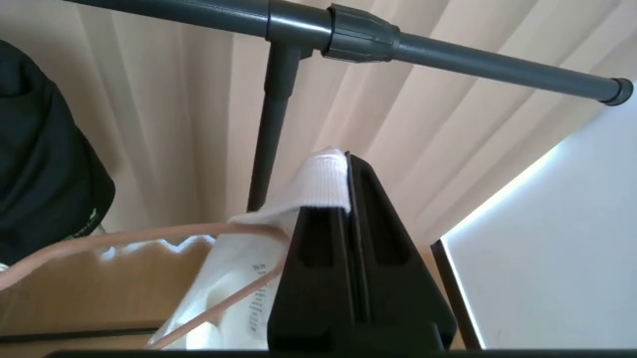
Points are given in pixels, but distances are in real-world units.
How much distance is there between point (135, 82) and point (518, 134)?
99.5 cm

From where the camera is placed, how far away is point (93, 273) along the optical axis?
1.123m

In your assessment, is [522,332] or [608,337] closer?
[608,337]

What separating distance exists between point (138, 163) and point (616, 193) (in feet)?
4.124

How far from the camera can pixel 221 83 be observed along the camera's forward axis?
28.18 inches

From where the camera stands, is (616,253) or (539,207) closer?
(616,253)

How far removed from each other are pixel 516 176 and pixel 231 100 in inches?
37.82

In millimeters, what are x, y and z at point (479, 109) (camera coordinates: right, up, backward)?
(428, 178, -844)

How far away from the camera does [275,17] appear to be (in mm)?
203

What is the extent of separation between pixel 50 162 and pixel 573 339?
1276mm

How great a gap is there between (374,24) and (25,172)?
0.470 m

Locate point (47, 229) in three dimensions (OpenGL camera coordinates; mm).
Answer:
(-426, -82, -508)

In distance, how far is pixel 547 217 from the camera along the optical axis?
99.2 cm

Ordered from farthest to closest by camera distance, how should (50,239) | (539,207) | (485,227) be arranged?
1. (485,227)
2. (539,207)
3. (50,239)

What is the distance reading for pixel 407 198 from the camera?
1.176m

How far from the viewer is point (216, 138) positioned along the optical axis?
84.4 centimetres

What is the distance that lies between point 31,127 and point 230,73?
36.7cm

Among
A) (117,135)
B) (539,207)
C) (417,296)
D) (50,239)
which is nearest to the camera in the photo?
(417,296)

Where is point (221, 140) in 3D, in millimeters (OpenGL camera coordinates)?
(-245, 97, -841)

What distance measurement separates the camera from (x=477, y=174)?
1.079m

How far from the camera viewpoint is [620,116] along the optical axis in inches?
32.39

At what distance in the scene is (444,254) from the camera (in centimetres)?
143.1

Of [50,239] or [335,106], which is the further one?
[335,106]
